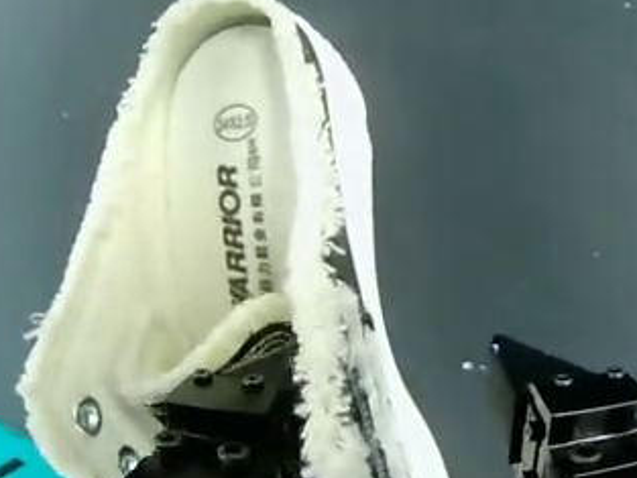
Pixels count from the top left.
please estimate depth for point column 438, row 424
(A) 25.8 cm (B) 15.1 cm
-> B
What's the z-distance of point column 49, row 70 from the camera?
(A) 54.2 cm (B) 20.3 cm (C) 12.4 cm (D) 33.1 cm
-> B
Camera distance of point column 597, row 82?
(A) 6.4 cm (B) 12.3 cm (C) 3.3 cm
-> B
